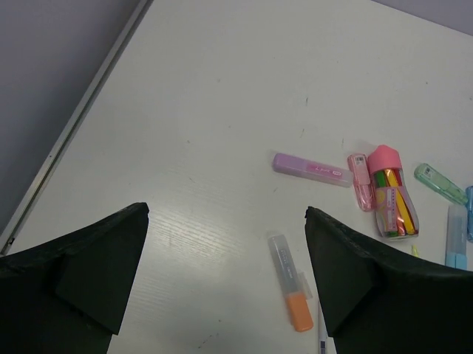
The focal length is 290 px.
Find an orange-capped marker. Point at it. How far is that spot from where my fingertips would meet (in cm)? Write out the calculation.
Where the fingertips would meet: at (224, 212), depth ≈ 14.9 cm
Orange-capped marker: at (301, 318), depth ≈ 34.8 cm
Ahead = object depth - fingertip depth = 34.8 - 14.9 = 19.9 cm
Right of the fingertips ≈ 8.4 cm
Down from the fingertips ≈ 15.2 cm
Straight-line distance = √(ahead² + right² + down²) = √(19.9² + 8.4² + 15.2²) = 26.4 cm
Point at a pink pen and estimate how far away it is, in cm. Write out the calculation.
Position in the image: (357, 160)
Edges: (355, 153), (369, 210)
Span in pixels = √((369 - 355)² + (210 - 153)²) = 59 px
Actual span ≈ 8.4 cm
Distance = focal length · actual span / span in pixels = 290 · 8.4 / 59 = 41.3 cm
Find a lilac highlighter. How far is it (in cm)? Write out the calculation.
Position in the image: (284, 164)
Edges: (273, 161), (353, 179)
Span in pixels = √((353 - 273)² + (179 - 161)²) = 82 px
Actual span ≈ 11.9 cm
Distance = focal length · actual span / span in pixels = 290 · 11.9 / 82 = 42.1 cm
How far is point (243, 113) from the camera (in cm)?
43.8
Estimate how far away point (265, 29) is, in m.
0.49
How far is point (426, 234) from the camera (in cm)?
41.3
